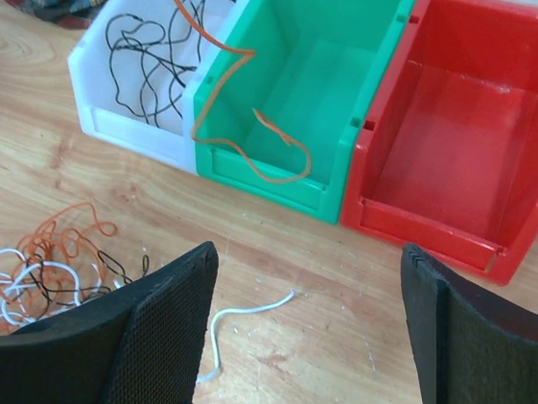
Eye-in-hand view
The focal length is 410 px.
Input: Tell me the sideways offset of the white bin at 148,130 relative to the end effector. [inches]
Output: My estimate is 5.4 inches to the left.
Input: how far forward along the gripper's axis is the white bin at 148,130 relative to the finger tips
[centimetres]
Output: About 17.4 centimetres.
